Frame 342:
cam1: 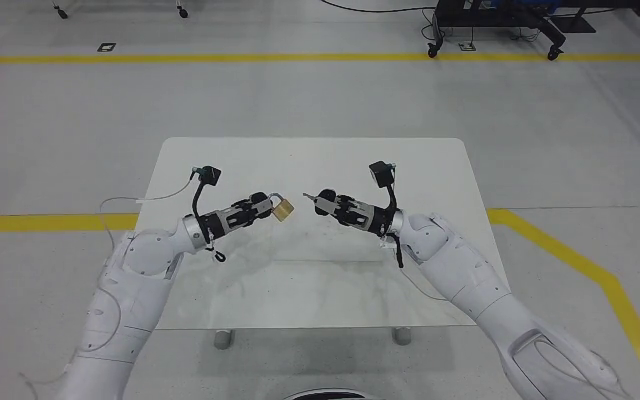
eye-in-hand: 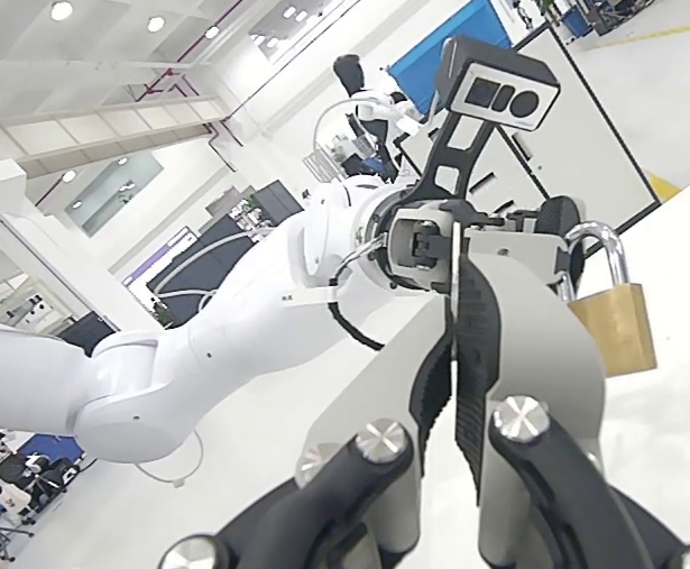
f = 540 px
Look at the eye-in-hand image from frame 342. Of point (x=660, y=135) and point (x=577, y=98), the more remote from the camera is point (x=660, y=135).
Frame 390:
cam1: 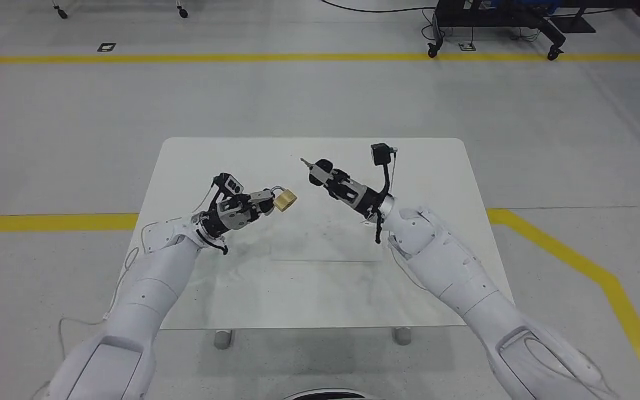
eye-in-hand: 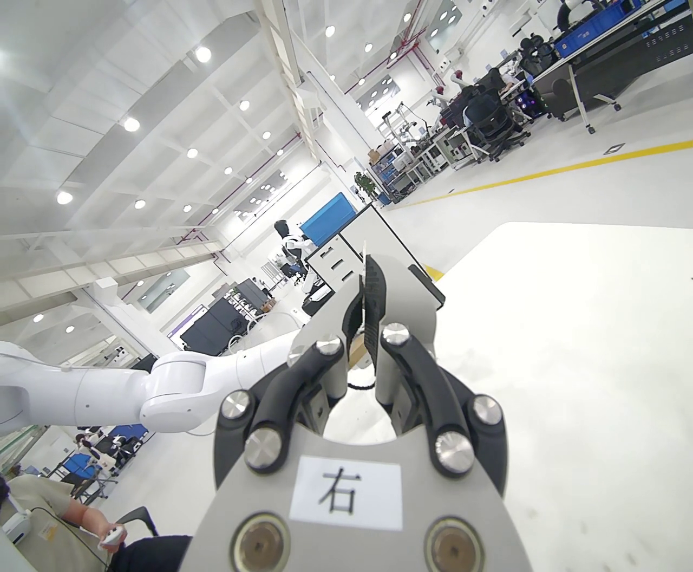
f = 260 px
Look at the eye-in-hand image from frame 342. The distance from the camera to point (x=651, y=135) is 2.77 m.
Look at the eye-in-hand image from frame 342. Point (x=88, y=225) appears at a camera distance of 6.31 m.
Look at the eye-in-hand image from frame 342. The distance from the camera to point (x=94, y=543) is 3.83 m.
